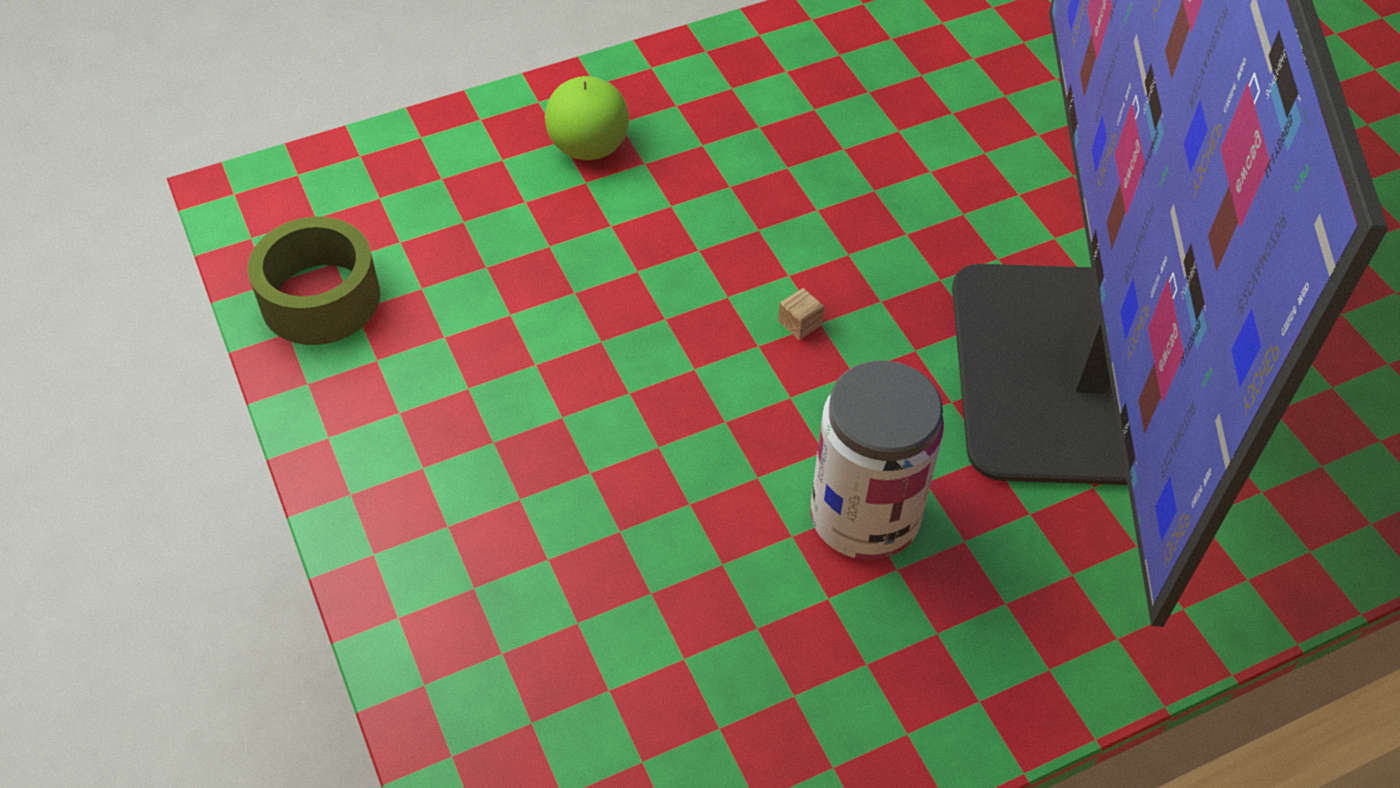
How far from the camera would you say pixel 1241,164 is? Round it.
80 cm
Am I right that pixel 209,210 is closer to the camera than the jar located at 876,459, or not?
no
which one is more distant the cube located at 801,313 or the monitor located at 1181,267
the cube
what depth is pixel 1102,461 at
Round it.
116 cm
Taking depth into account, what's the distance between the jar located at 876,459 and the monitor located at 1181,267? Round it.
24 cm
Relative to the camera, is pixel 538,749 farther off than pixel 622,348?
no
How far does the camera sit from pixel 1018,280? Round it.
126 cm
